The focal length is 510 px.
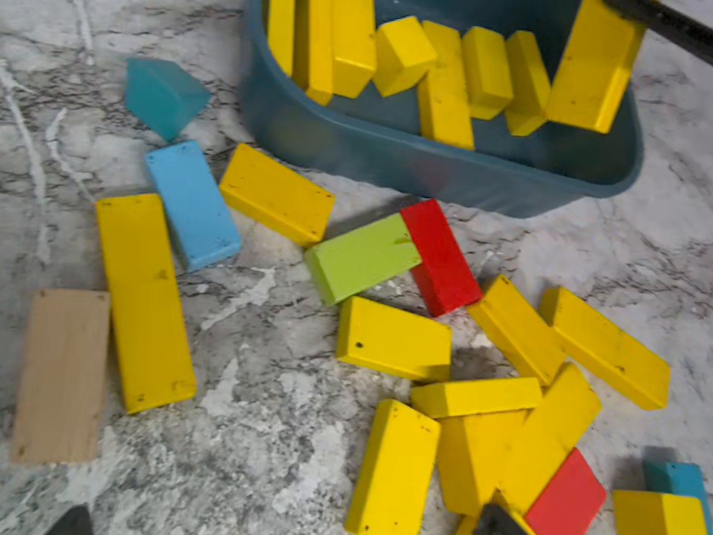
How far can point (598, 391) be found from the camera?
0.340m

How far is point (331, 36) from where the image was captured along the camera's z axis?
277mm

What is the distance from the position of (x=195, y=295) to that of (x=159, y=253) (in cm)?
2.8

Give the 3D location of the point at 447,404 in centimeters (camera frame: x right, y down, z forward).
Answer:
(4.0, 6.0, 25.2)

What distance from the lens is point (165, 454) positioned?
211 mm

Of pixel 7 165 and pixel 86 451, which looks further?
pixel 7 165

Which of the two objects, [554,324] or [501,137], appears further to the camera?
[501,137]

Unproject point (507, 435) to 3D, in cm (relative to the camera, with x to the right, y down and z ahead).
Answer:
(6.9, 7.5, 26.4)

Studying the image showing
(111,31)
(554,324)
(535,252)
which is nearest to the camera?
(111,31)

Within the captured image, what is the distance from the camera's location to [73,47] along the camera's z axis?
0.774ft

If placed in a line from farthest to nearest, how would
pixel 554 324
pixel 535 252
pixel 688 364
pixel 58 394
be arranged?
pixel 688 364, pixel 535 252, pixel 554 324, pixel 58 394

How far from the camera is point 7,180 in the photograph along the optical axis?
0.206m

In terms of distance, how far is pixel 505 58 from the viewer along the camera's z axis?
34.6 cm

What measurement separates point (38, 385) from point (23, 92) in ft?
0.445

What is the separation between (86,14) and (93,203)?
0.102 meters

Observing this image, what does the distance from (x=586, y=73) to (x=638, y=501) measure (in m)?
0.214

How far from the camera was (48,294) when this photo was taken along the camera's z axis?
0.588ft

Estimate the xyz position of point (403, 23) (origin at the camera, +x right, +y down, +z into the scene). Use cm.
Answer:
(2.6, -13.7, 30.6)

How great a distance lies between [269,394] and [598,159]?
0.235 m

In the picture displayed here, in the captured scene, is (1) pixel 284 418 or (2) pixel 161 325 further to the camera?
(1) pixel 284 418

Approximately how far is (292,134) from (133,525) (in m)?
0.175

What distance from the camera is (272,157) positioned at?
27.4 cm

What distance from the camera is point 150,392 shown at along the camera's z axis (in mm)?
201
